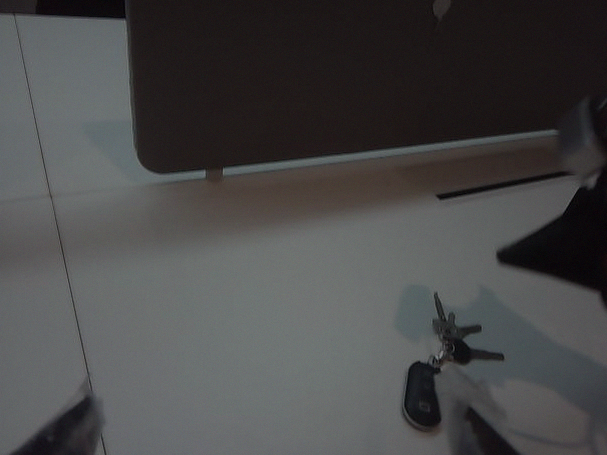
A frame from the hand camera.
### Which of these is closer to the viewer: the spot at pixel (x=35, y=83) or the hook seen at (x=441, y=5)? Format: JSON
{"value": "hook seen at (x=441, y=5)"}

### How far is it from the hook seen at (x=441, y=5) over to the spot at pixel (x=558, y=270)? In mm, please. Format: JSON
{"value_mm": 440}

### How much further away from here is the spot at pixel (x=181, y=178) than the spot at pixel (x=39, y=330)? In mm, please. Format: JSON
{"value_mm": 222}

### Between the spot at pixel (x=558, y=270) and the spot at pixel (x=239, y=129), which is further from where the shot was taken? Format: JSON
{"value": "spot at pixel (x=239, y=129)"}

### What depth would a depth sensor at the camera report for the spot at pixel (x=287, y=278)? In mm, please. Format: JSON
{"value_mm": 515}

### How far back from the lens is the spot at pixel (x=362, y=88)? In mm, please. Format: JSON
{"value_mm": 653}

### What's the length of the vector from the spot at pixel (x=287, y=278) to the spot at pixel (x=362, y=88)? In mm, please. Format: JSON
{"value_mm": 309}

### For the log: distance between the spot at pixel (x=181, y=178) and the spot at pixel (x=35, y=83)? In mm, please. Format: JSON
{"value_mm": 363}

